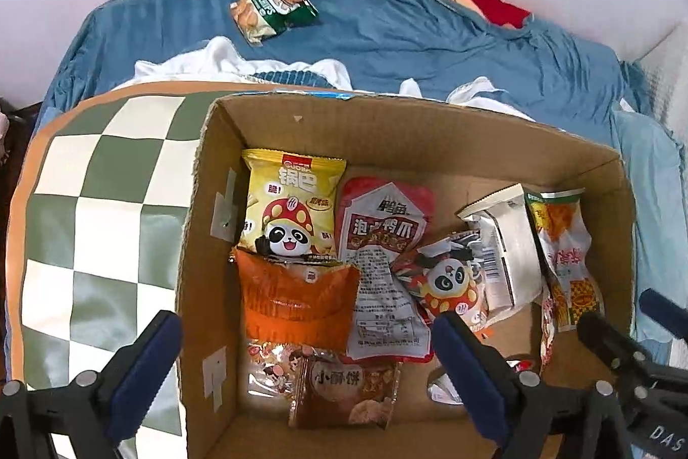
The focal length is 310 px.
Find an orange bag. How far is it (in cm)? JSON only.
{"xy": [298, 304], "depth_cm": 20.1}
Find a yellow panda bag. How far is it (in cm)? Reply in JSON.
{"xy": [290, 203], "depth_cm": 23.2}
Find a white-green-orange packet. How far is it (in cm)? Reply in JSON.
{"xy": [561, 253], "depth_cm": 21.4}
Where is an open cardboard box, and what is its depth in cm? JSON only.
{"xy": [404, 122], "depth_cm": 18.5}
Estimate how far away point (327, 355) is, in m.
0.242
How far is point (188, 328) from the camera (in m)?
0.166
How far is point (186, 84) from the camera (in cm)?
34.0
